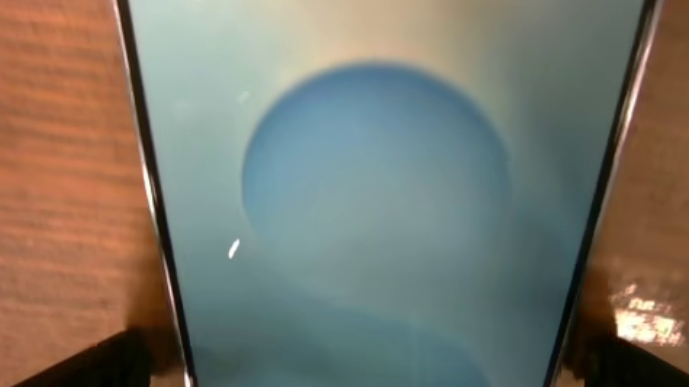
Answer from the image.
> Shift needed to aim at the phone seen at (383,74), excluding any forward motion? Answer in a sentence.
To line the gripper up with the phone, it should move 0.2 cm right and 5.7 cm up.
